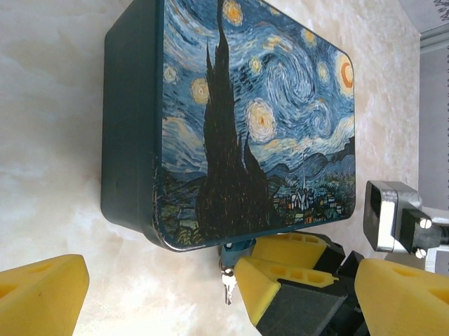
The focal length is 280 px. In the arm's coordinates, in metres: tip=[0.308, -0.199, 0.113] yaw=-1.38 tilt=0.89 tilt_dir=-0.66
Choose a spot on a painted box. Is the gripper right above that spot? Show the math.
Painted box: at (229, 147)
Where the gripper would land: (176, 256)
Offset right in the image ≈ 0.026 m
Offset up in the image ≈ 0.048 m
Image right, in the arm's axes = (cos(yaw), sin(yaw)) = (cos(-1.38), sin(-1.38)) = (0.190, -0.982)
Image up, in the arm's axes = (-sin(yaw), cos(yaw)) = (0.982, 0.190)
Move = offset right × image right + offset up × image up = 0.026 × (0.190, -0.982) + 0.048 × (0.982, 0.190) = (0.052, -0.016) m
New position = tip + move = (0.308, -0.199) + (0.052, -0.016) = (0.360, -0.215) m
Distance to move = √(0.052² + (-0.016)²) = 0.054 m
Lined up (within 0.02 m)? 0.054 ≥ 0.02, so no
